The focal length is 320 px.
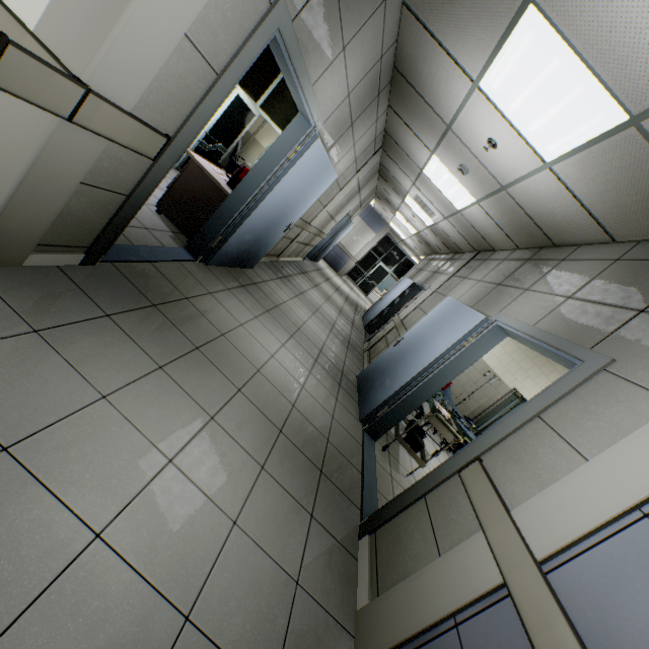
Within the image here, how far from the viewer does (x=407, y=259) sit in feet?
61.1

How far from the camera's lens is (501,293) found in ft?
14.0

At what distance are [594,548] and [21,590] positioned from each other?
216 cm

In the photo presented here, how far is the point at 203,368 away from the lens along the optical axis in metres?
2.60

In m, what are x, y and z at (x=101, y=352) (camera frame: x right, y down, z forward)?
(-1.35, 0.17, 1.97)

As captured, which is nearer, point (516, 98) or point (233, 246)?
point (516, 98)

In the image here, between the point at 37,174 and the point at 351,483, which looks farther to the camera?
the point at 351,483

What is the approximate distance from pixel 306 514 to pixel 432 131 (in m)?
4.72

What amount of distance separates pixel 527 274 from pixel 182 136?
13.3 ft

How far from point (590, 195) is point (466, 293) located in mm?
2549

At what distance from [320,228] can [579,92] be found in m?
6.93

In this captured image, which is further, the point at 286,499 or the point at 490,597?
the point at 286,499

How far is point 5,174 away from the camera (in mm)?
1559

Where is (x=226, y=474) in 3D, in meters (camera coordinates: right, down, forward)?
(-0.61, 0.93, 2.02)

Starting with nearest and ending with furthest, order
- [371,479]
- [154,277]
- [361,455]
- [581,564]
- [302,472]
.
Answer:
1. [581,564]
2. [302,472]
3. [154,277]
4. [371,479]
5. [361,455]

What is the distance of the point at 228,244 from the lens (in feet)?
13.4

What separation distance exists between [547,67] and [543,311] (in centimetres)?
197

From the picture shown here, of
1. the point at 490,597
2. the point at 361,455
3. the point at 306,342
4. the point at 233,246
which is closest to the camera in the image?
the point at 490,597

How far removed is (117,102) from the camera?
1621mm

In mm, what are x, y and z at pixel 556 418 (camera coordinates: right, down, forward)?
(1462, 592, 2047)

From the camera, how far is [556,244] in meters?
4.01

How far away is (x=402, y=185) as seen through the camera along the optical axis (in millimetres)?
7723

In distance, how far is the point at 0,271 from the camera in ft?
6.03
